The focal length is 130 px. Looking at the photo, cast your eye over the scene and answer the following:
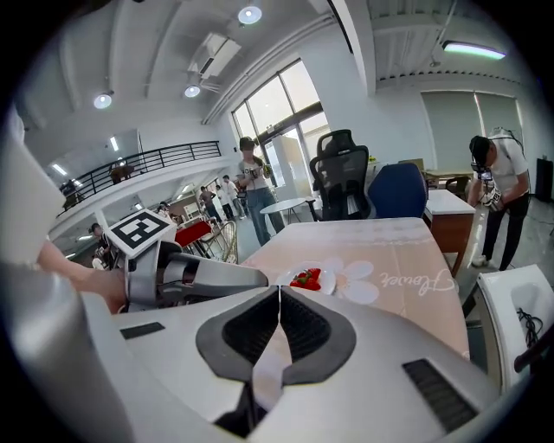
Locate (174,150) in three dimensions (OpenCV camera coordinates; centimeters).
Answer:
(-403.3, -272.3, 388.7)

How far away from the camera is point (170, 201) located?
5.051 m

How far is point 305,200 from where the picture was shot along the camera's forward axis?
1.279 meters

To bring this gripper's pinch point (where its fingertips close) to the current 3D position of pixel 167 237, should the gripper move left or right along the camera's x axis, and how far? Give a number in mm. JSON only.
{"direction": "left", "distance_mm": 104}

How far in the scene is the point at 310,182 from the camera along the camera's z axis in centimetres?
392.5

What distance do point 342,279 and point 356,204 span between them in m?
0.939

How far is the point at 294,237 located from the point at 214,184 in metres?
6.192

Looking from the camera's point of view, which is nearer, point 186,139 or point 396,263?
point 396,263

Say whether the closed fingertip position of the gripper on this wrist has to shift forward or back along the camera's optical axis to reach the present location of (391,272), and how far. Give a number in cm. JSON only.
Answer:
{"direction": "forward", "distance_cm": 13.3}

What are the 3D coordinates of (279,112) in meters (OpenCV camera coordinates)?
(0.006, -3.626, 3.627)

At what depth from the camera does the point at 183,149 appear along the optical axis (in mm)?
4134

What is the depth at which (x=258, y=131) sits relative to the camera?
14.246ft

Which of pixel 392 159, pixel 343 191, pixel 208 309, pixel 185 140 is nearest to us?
pixel 208 309

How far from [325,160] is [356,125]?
2813 millimetres

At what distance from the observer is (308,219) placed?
103.16 inches

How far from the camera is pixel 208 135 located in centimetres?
488.5

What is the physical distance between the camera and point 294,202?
51.56 inches

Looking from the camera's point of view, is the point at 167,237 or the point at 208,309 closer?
the point at 208,309

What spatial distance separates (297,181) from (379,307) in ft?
10.963

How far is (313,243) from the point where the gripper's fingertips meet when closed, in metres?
0.401

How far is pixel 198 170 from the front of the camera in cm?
466.2

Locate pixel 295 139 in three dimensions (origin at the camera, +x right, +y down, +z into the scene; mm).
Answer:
(478, -2351, 3386)

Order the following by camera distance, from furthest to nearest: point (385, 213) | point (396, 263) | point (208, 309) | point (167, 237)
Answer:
1. point (385, 213)
2. point (396, 263)
3. point (167, 237)
4. point (208, 309)

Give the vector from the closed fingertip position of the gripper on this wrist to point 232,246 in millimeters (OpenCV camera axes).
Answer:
(-265, 92, 625)

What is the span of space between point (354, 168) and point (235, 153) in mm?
5284

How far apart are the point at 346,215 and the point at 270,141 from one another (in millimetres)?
4353

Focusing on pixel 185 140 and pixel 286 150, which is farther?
pixel 185 140
